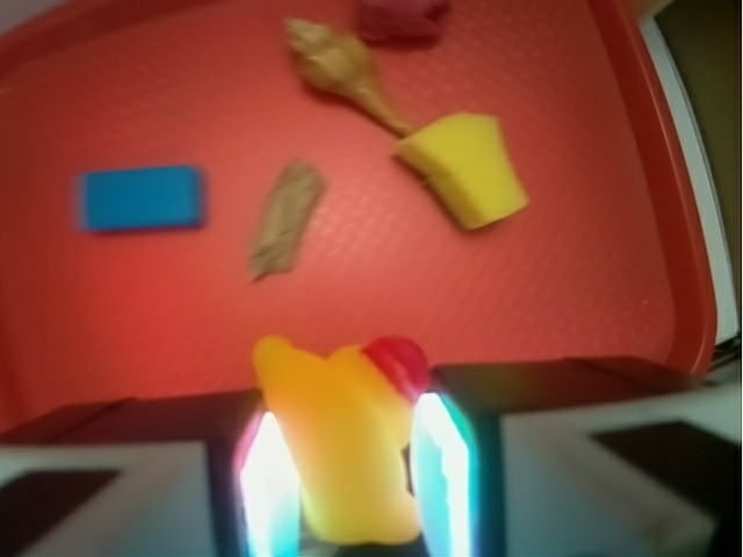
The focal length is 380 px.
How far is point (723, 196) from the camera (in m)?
0.220
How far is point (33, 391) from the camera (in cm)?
20.3
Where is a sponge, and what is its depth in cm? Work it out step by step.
Pixel: (460, 153)
Endpoints: (438, 120), (489, 223)
Apparent size = sqrt((489 - 438)**2 + (223 - 120)**2) = 115 px
Real size ~ 5.4 cm
Depth = focal length * real size / apparent size = 380 * 5.4 / 115 = 17.8 cm
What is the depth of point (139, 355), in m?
0.205
